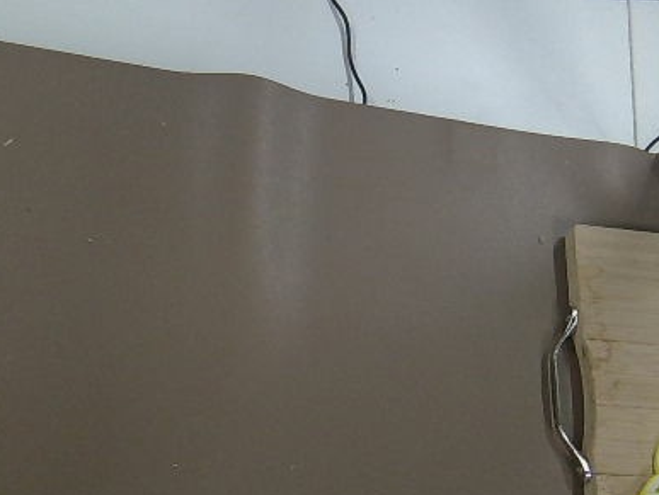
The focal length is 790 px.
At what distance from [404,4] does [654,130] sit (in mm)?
267

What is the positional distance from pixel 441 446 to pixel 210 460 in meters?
0.147

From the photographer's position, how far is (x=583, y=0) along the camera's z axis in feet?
2.666

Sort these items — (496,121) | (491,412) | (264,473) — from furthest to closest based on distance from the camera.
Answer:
1. (496,121)
2. (491,412)
3. (264,473)

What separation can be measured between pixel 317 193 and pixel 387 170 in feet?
0.181

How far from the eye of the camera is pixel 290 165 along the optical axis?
22.14 inches

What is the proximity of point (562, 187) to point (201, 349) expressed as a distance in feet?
0.956

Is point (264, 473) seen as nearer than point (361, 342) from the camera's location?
Yes

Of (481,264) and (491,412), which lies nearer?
(491,412)

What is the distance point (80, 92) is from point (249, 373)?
0.229 metres

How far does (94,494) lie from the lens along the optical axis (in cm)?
45.7

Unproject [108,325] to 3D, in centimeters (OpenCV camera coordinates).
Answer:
(-13.9, 4.9, 49.7)

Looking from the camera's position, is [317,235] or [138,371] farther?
[317,235]

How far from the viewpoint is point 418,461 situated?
0.496 meters

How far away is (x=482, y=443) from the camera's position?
507mm

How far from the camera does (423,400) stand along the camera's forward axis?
0.512 m

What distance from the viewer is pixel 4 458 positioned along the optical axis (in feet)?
1.495

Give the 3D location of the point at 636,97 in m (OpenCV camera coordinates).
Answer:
(0.296, -0.144, 0.775)

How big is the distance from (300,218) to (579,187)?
0.213 meters

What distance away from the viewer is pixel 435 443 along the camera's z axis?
1.648 ft

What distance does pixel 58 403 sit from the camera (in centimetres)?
47.3

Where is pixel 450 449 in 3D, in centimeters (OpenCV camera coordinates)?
(7.8, 13.1, 50.2)

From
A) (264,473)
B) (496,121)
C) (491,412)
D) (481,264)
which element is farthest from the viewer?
(496,121)
